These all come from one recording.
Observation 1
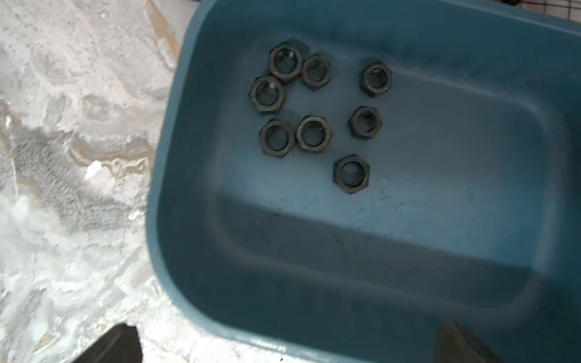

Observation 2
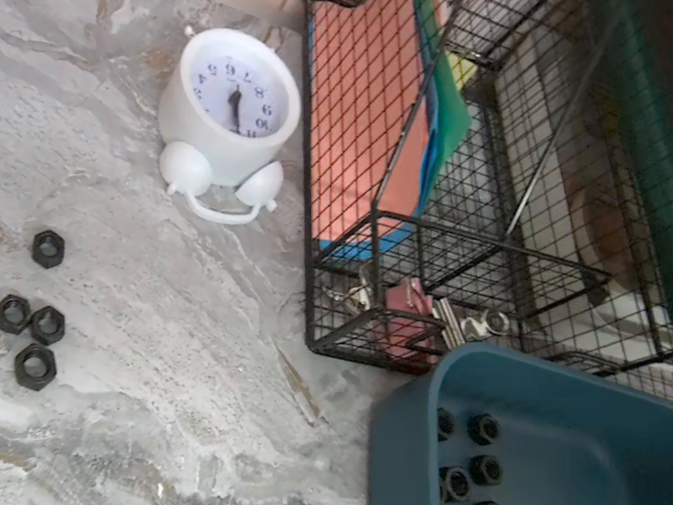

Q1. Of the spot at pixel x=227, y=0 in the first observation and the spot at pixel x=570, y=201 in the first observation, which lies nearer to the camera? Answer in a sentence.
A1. The spot at pixel x=227, y=0 in the first observation is nearer the lens.

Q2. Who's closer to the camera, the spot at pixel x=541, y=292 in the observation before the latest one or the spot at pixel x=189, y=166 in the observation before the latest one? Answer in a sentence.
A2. The spot at pixel x=189, y=166 in the observation before the latest one sits closer.

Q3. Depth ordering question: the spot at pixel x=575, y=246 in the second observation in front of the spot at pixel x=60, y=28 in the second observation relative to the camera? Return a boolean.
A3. False

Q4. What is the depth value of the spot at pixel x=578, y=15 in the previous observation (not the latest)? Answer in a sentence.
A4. That's 0.210 m.

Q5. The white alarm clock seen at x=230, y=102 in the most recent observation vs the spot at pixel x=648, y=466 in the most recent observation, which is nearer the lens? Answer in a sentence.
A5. The white alarm clock seen at x=230, y=102 in the most recent observation is closest.

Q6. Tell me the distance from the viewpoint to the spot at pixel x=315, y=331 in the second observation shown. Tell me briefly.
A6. 0.381 m or so.

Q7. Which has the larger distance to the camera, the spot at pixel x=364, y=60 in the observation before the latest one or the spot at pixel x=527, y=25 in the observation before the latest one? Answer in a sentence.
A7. I think the spot at pixel x=364, y=60 in the observation before the latest one.

